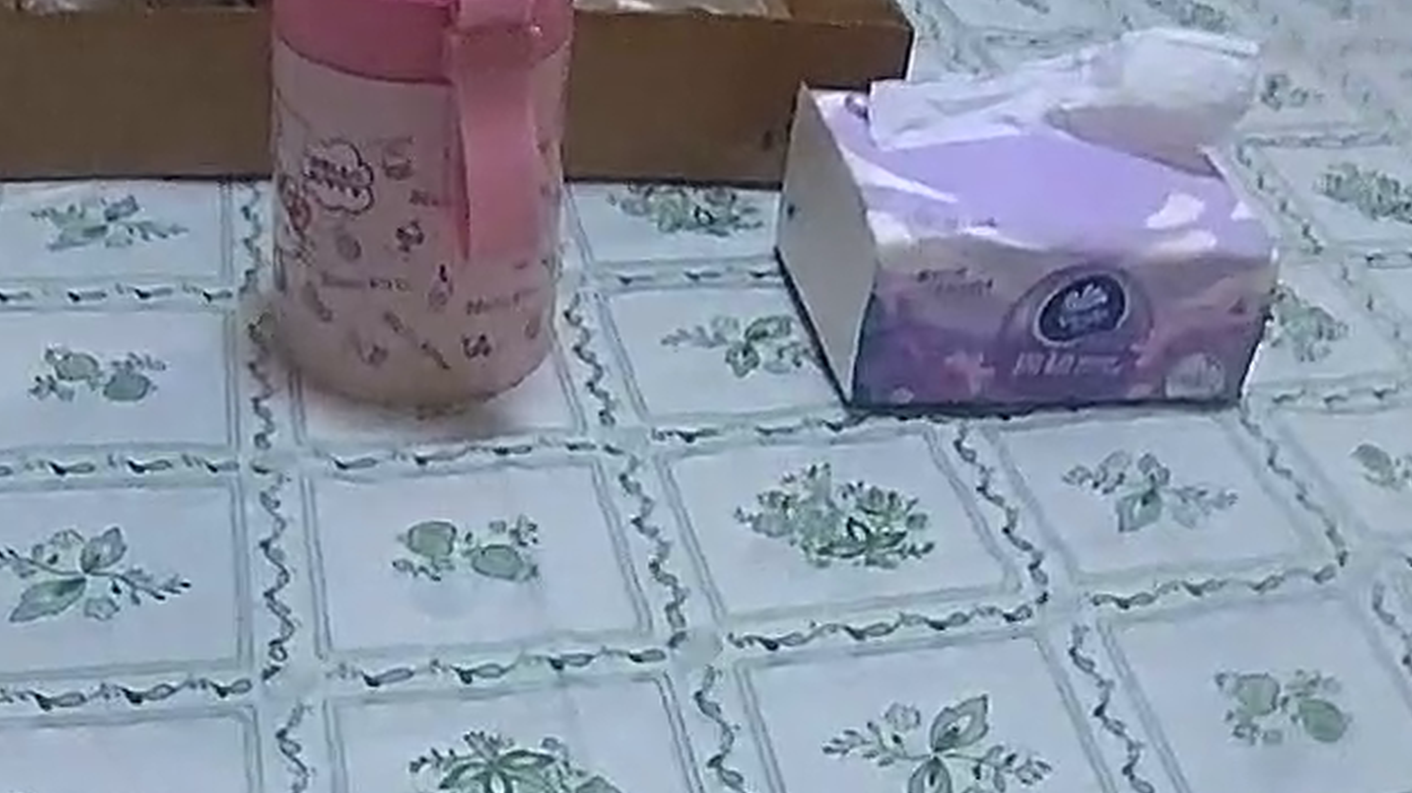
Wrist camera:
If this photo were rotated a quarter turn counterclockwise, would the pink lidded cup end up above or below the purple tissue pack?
below

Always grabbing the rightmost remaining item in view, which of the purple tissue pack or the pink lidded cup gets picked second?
the pink lidded cup

